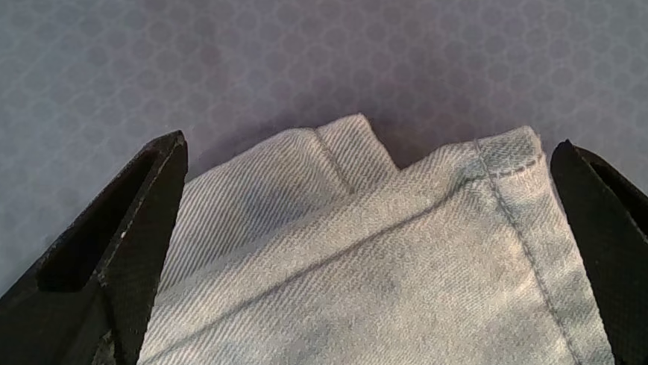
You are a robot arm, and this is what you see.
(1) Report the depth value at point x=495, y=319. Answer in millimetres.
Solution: 159
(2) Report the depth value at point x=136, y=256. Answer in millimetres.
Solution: 86
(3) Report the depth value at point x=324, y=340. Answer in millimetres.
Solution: 150
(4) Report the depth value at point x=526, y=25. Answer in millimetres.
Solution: 156
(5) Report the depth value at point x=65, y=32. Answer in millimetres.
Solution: 149
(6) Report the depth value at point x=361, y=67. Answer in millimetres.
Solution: 157
